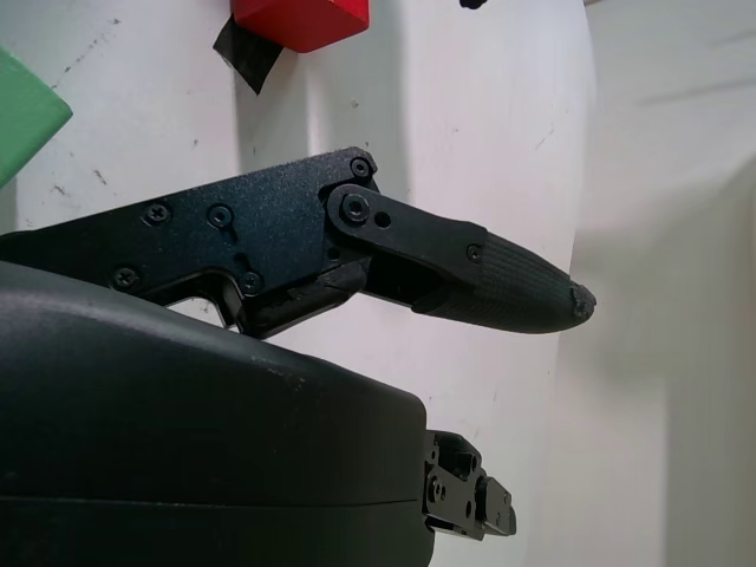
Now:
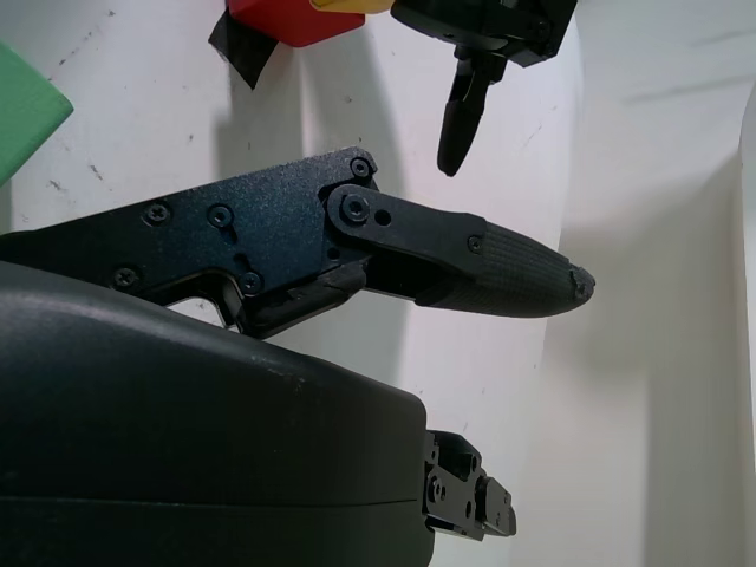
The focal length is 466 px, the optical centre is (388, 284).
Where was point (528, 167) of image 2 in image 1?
[540, 171]
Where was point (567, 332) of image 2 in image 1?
[581, 338]
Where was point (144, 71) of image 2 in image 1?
[149, 77]
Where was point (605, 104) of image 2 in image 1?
[619, 107]
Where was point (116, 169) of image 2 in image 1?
[120, 174]
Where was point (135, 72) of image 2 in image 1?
[139, 78]
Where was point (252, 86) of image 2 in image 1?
[257, 92]
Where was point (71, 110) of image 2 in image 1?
[70, 114]
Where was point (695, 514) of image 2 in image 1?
[715, 526]
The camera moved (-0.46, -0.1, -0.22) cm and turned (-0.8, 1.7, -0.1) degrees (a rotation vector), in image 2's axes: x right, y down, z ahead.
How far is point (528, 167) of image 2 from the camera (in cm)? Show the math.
Match in image 1: (540, 171)
Lens distortion: small
Without the rotation = (540, 171) rotated by (0.8, -1.7, 0.1) degrees = (526, 165)
Disparity in x = 526 - 528 = -2 px, too small to triangulate
Depth: about 58.3 cm
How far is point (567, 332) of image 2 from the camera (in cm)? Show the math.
Match in image 1: (581, 338)
Lens distortion: small
Without the rotation = (581, 338) rotated by (0.8, -1.7, 0.1) degrees = (565, 331)
Disparity in x = 565 - 567 = -2 px, too small to triangulate
Depth: about 80.9 cm
